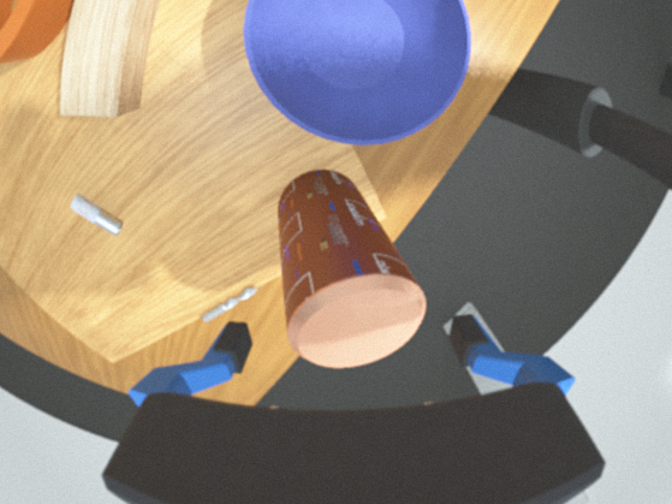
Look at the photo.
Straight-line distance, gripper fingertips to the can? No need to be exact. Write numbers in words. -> Twenty-five millimetres
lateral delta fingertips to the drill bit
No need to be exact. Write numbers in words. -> Left by one hundred thirteen millimetres
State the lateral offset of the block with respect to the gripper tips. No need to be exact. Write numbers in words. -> Left by one hundred twenty-three millimetres
